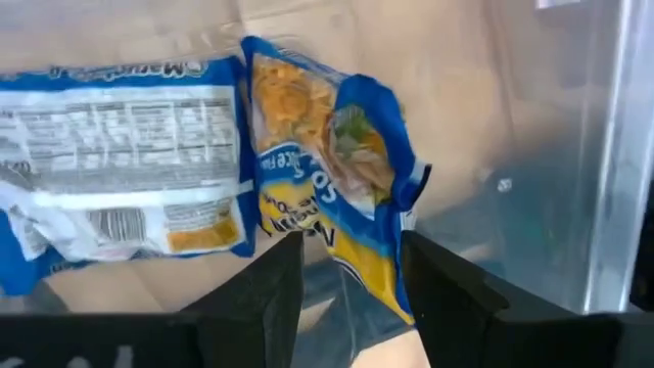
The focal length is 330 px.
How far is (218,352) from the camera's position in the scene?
41mm

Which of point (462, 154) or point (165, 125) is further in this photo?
point (462, 154)

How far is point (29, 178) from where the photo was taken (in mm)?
159

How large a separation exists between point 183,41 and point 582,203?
248mm

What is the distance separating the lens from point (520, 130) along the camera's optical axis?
21.9 centimetres

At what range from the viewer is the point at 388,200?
0.113m

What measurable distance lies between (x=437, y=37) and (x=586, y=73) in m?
0.103

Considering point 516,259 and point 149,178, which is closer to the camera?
point 149,178

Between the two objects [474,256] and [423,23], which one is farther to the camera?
[474,256]

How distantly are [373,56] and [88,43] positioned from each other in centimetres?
15.5

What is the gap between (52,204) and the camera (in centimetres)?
16.2

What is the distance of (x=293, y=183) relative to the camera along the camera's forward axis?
0.494 feet

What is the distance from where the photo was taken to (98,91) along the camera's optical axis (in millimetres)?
157

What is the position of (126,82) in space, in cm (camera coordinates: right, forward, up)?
(-9.6, 15.9, 5.0)

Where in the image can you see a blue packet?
(337,163)

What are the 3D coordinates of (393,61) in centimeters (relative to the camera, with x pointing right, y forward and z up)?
(4.1, 19.6, 7.3)

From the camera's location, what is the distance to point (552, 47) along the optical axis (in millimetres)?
202

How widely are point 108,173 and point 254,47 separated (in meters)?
0.096
